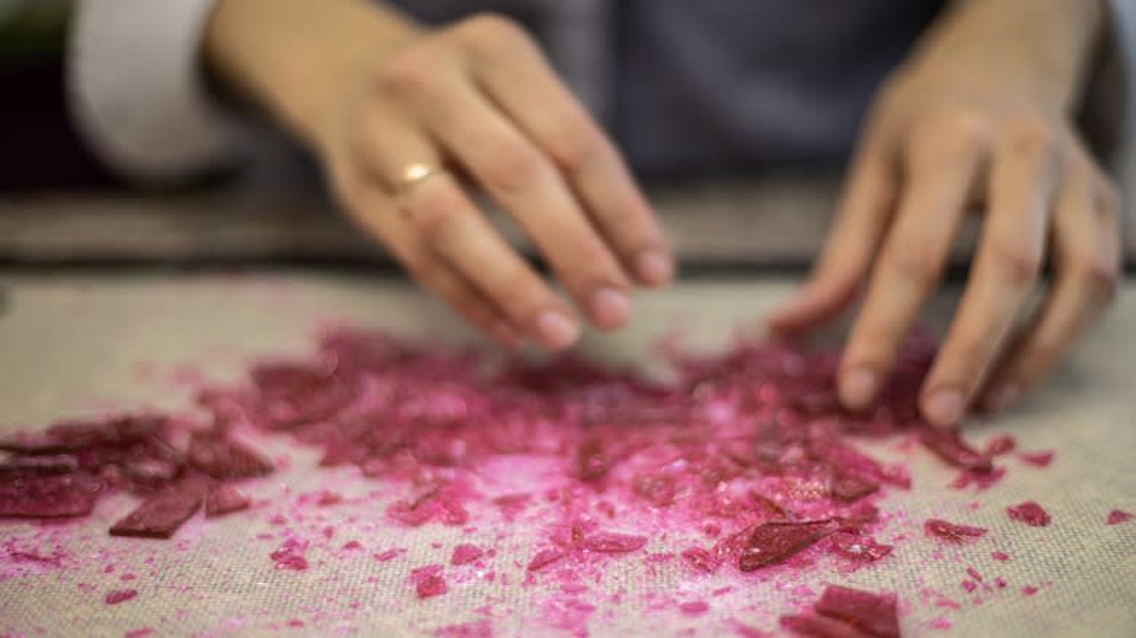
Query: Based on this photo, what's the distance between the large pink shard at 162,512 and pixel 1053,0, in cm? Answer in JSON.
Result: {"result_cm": 35.4}
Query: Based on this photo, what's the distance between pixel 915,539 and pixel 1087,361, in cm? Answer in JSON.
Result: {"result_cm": 12.3}
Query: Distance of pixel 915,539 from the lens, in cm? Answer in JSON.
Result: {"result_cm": 33.0}
